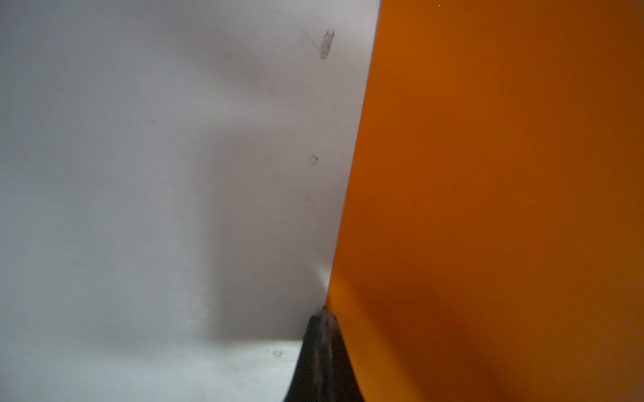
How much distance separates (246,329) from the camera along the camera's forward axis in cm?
9.0

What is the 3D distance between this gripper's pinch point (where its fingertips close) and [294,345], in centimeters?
1.4

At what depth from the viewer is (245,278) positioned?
8.6 centimetres

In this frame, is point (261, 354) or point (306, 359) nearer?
point (306, 359)

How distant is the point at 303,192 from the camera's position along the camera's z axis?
8.4 centimetres

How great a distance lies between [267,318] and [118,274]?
0.175 feet

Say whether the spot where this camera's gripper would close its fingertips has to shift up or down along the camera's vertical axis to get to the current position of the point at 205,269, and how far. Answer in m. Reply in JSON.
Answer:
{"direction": "up", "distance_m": 0.026}

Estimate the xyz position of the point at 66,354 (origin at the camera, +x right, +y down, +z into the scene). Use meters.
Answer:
(-0.087, 0.051, 0.077)

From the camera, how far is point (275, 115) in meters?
0.08

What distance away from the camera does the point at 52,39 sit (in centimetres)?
6.2

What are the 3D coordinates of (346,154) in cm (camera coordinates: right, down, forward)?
(1.0, -1.5, 8.5)

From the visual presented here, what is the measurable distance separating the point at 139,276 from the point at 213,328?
3.2 centimetres

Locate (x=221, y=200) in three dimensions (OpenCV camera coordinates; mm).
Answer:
(-34, 1, 79)

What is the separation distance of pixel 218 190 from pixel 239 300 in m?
0.04

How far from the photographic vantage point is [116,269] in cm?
7.6

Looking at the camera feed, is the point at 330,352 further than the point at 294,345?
No

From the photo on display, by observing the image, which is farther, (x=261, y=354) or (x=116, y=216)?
(x=261, y=354)

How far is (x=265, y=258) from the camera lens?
8.6 centimetres

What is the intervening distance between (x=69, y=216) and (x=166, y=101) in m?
0.04

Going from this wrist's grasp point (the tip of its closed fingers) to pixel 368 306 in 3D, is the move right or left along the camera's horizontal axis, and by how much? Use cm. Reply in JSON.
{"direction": "right", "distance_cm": 1.9}

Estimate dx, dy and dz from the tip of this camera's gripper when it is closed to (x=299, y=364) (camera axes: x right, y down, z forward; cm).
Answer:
(-0.7, -0.3, -2.7)

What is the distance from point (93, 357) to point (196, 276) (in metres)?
0.04

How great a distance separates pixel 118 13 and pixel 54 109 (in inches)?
1.24

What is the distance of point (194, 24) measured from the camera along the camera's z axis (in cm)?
6.8

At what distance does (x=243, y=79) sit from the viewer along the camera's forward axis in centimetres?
7.3
